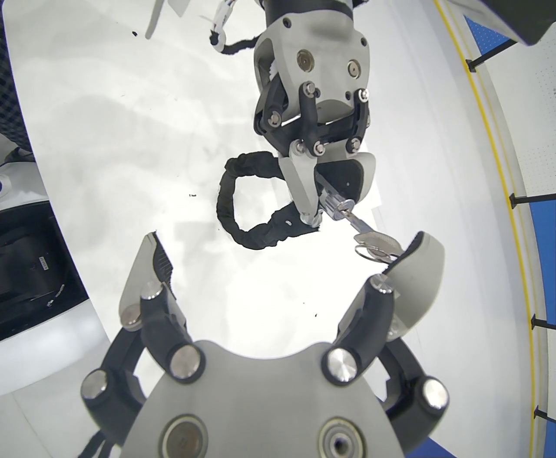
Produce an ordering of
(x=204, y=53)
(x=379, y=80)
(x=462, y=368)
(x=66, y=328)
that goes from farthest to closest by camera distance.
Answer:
(x=462, y=368) → (x=379, y=80) → (x=66, y=328) → (x=204, y=53)

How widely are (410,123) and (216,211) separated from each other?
1.746 m

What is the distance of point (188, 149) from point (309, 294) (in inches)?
15.18

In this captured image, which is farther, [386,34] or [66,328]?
[386,34]

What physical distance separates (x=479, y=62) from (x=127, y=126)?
337.1 centimetres

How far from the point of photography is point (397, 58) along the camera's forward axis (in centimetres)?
151.6

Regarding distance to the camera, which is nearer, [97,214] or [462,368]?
[97,214]

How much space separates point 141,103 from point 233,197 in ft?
0.761

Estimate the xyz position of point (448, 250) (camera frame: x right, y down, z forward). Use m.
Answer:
(1.386, 0.226, 1.553)

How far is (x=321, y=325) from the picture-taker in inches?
18.25

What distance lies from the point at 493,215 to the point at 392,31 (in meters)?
1.897

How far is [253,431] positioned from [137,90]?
1.583ft

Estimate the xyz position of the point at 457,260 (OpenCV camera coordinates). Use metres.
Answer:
(1.497, 0.306, 1.587)

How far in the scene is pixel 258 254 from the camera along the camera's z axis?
1.384ft

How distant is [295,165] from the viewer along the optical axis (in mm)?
135

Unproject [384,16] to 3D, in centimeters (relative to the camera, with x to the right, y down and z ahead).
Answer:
(90.3, -165.7, 151.5)

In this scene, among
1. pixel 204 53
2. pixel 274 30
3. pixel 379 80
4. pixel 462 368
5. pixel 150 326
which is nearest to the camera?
pixel 150 326

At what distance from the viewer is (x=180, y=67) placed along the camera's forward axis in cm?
38.3

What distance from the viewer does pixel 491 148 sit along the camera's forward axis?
1931 millimetres

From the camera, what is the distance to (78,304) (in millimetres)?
522

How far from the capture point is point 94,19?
332 mm

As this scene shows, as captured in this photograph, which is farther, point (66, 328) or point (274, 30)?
point (66, 328)

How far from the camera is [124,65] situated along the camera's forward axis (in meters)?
0.349
